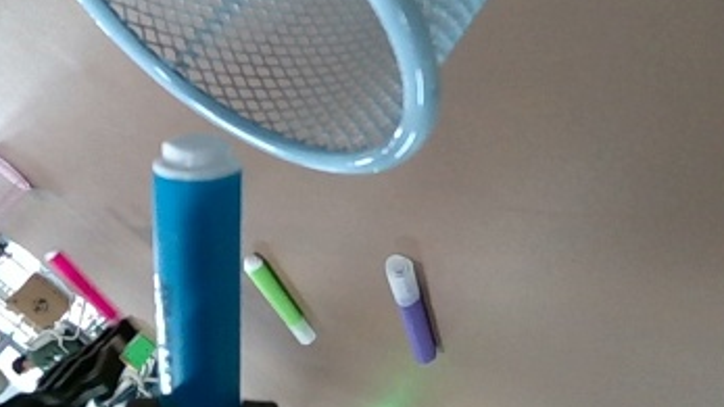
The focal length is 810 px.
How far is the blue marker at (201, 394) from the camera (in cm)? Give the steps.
Physical size ≈ 1.5 cm
Edges: (159, 394), (240, 394)
Apparent size = 240 - 159 = 81 px
Depth = focal length * physical size / apparent size = 810 * 1.5 / 81 = 15.0 cm
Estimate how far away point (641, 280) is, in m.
0.314
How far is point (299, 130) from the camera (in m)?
0.174
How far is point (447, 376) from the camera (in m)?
0.573
